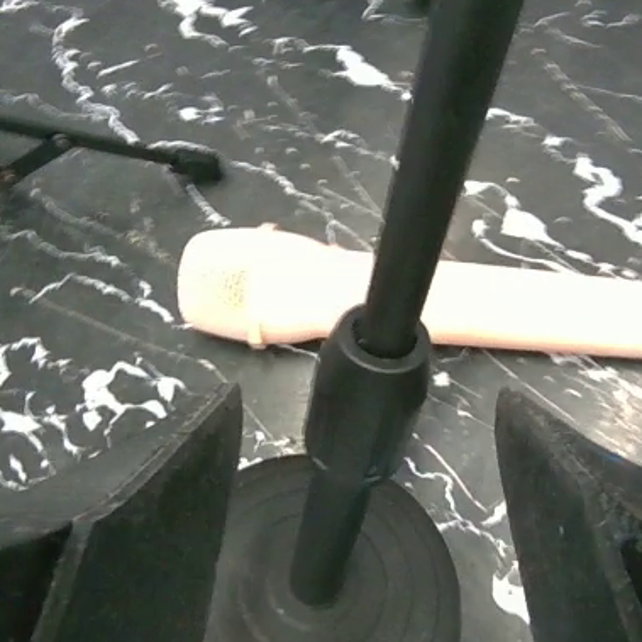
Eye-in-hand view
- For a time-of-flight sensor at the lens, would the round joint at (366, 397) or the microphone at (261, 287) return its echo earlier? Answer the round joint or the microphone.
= the round joint
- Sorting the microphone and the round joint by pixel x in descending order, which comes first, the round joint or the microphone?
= the round joint
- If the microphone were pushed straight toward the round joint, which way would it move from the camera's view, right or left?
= right
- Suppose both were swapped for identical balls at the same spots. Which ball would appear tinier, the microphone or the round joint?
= the microphone
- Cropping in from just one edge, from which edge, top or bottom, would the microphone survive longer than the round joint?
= bottom
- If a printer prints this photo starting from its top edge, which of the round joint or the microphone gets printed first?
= the microphone
